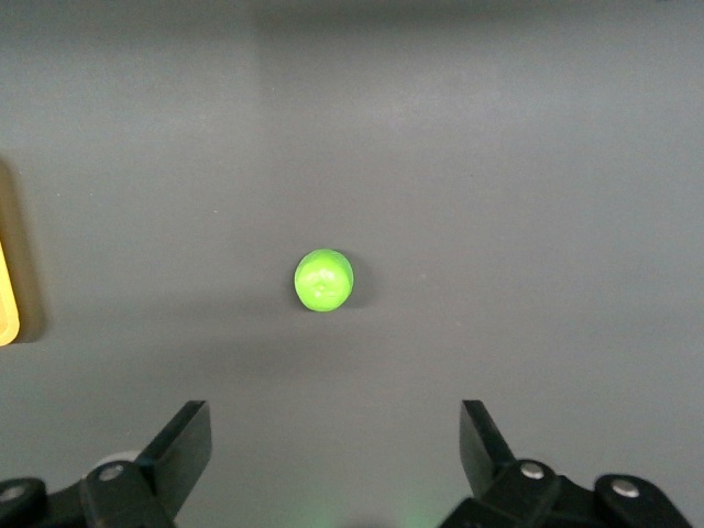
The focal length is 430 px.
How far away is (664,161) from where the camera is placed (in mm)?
549

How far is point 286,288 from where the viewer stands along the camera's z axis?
23.10 inches

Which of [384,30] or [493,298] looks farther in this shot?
[493,298]

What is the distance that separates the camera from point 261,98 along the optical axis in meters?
0.530

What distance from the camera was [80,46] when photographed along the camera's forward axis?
51.6 cm

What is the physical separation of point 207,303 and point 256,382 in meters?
0.136

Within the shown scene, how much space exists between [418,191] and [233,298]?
0.290 m

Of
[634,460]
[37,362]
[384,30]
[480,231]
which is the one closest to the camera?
[384,30]

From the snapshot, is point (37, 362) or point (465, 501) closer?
point (465, 501)

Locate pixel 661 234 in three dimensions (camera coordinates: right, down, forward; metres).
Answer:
(0.416, -0.042, 0.571)

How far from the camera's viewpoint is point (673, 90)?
1.737 feet

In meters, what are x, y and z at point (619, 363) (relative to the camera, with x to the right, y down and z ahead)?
(0.386, 0.143, 0.614)

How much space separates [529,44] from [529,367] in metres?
0.433

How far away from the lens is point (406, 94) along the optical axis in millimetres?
530

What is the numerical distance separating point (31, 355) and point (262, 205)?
406 mm

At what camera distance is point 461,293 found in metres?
0.589

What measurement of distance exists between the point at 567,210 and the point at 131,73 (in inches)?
23.02

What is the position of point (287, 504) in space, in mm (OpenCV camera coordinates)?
(-106, 377, 667)

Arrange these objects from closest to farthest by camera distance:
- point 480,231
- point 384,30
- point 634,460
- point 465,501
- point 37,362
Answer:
point 465,501 < point 384,30 < point 480,231 < point 37,362 < point 634,460

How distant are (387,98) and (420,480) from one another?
56.0 cm

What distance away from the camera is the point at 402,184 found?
1.822ft

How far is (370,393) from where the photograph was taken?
62.3cm
